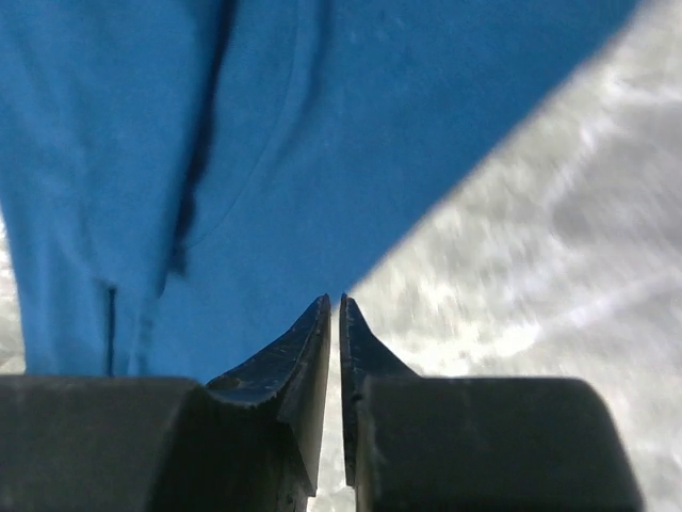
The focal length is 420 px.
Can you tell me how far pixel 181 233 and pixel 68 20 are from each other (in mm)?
111

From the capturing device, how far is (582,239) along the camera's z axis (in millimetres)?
156

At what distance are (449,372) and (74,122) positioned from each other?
22.8 cm

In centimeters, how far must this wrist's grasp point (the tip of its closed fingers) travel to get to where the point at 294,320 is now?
10.1

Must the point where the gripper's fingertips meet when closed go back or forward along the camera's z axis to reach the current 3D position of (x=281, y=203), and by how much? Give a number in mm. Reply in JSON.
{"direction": "forward", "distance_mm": 53}

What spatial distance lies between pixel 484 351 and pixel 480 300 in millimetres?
32

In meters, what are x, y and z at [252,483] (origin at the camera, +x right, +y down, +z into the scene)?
(-0.014, 0.033, 0.060)

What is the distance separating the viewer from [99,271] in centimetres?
25.5

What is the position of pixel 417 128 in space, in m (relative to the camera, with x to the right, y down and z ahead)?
(0.025, -0.047, 0.157)

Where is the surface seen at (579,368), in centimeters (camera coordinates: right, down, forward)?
(10.5, 5.2, 19.0)

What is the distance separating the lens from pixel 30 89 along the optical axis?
20.4cm

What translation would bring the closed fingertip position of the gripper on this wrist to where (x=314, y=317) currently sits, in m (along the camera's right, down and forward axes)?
(-0.005, 0.001, -0.021)

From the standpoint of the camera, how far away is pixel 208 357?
30.8cm

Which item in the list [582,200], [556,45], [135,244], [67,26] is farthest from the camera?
[135,244]

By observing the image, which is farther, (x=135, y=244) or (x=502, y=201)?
(x=135, y=244)

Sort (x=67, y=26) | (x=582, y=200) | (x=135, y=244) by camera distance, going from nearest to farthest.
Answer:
1. (x=582, y=200)
2. (x=67, y=26)
3. (x=135, y=244)

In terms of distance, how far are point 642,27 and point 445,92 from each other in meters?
0.057

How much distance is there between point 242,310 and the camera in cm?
26.1

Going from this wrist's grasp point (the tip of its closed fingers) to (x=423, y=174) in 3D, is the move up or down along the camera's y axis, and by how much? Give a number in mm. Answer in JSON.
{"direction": "up", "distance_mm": 50}

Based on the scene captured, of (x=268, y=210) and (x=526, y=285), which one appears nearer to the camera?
(x=526, y=285)

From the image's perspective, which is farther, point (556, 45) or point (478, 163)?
point (478, 163)

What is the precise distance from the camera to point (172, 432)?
0.038 metres

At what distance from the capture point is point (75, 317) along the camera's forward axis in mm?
344

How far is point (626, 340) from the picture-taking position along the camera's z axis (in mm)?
173

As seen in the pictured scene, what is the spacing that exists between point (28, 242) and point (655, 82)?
37.6 centimetres

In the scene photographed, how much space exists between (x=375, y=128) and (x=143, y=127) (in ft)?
0.359

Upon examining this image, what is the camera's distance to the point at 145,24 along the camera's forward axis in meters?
0.162
